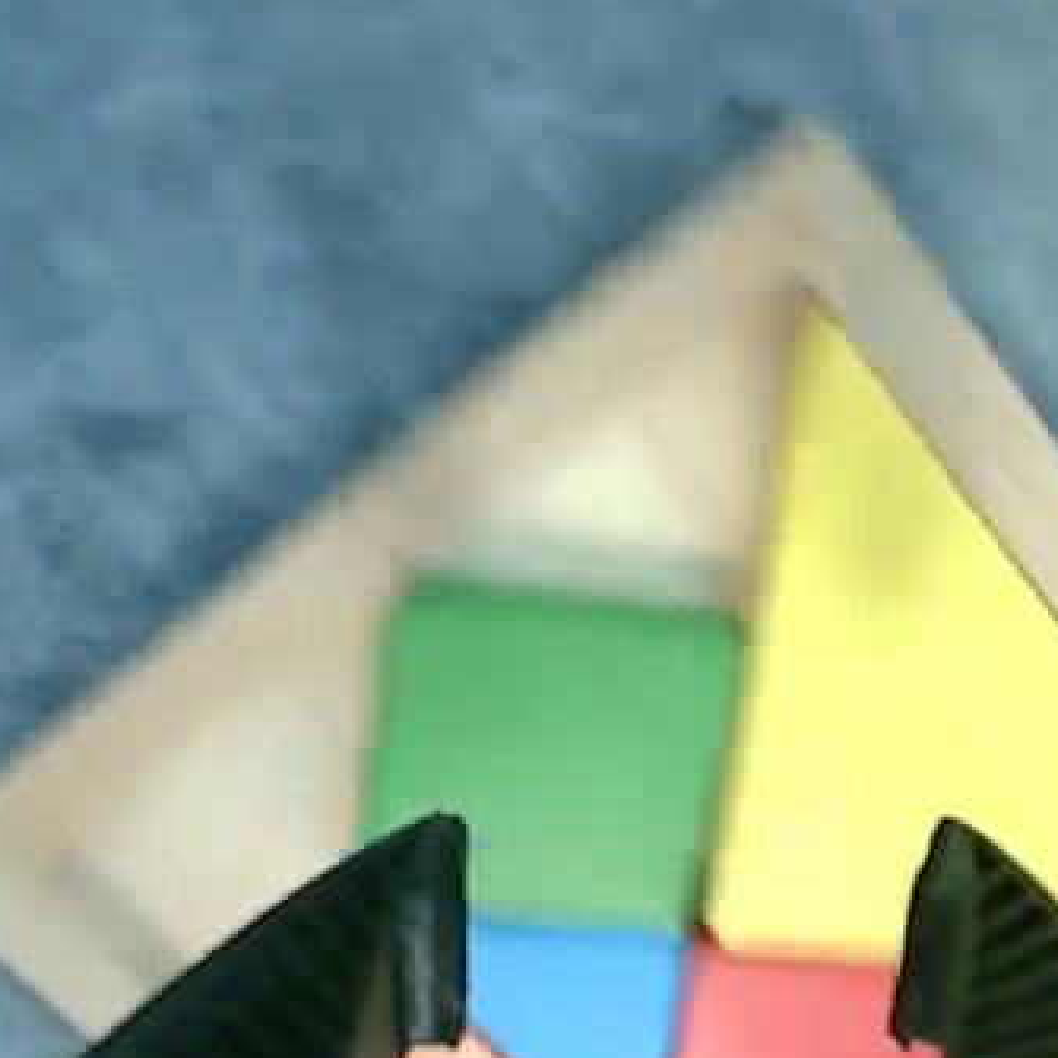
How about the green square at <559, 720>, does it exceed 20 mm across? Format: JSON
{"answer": true}
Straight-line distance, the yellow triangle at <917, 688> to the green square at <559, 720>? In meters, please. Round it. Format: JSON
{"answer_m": 0.04}
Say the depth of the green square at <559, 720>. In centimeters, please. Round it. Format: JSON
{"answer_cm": 15}
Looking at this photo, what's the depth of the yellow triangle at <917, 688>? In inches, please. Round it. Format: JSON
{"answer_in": 6}
